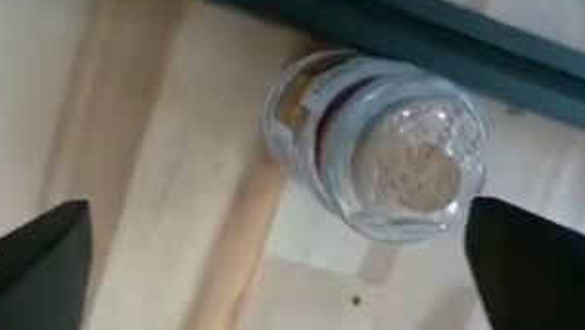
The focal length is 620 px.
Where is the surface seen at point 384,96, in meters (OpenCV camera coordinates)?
(0.019, -0.015, 0.136)

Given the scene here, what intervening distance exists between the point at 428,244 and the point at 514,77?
0.060m

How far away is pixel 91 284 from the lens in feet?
0.581

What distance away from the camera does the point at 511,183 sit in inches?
8.37

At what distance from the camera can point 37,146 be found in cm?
16.3

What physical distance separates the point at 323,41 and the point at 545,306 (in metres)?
0.109

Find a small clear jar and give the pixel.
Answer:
(376, 144)

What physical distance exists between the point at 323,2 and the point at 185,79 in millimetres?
44

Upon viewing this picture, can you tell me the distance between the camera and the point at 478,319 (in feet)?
0.726

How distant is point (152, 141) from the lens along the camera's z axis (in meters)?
0.173

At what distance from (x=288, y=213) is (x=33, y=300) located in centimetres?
11.6

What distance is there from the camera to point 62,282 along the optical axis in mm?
89

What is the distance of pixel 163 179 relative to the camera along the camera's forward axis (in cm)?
17.6

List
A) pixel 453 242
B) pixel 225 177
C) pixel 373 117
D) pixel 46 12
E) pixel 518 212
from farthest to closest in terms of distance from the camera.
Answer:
1. pixel 453 242
2. pixel 225 177
3. pixel 46 12
4. pixel 373 117
5. pixel 518 212

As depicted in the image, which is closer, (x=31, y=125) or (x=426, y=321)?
(x=31, y=125)

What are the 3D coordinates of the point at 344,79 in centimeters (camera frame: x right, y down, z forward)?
(1.2, -2.0, 14.8)

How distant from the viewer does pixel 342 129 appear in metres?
0.138

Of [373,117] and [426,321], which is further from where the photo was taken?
[426,321]
